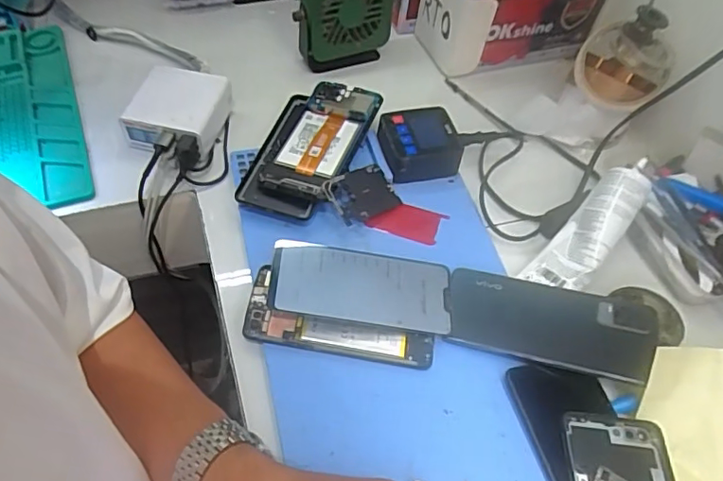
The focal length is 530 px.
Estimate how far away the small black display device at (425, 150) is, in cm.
52.8
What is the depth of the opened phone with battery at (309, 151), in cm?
52.2
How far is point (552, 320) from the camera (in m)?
0.422
